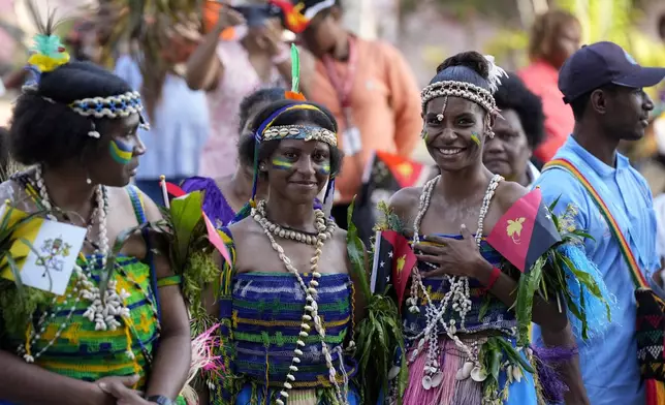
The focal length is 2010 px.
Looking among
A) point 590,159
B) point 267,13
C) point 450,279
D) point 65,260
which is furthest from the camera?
point 267,13

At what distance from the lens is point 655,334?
960 cm

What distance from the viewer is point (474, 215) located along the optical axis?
8.38m

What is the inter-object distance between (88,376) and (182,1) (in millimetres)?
10319

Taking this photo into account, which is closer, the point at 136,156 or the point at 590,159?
the point at 136,156

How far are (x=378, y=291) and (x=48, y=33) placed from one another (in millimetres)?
2439

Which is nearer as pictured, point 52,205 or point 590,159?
point 52,205

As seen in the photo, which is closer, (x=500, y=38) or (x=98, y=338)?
(x=98, y=338)

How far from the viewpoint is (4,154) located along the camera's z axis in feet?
31.1

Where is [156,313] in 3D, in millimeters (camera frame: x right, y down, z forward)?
(-601, 379, 6852)

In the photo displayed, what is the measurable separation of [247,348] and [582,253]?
5.02ft

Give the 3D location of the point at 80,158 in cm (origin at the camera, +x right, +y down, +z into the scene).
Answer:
(-83, -14, 659)

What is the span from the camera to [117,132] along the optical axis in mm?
6626

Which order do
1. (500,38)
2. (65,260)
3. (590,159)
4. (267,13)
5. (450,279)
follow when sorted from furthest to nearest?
(500,38)
(267,13)
(590,159)
(450,279)
(65,260)

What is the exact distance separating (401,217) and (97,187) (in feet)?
7.18

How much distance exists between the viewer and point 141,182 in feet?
49.5

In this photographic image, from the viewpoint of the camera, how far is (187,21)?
1647cm

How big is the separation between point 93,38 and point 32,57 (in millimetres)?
10770

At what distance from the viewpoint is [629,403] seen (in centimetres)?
974

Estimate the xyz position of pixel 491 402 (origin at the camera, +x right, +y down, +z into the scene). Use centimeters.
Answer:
(64, 81, 814)

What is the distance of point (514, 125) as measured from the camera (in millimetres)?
11213

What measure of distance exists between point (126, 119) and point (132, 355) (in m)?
0.79

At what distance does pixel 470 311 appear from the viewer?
8263 mm
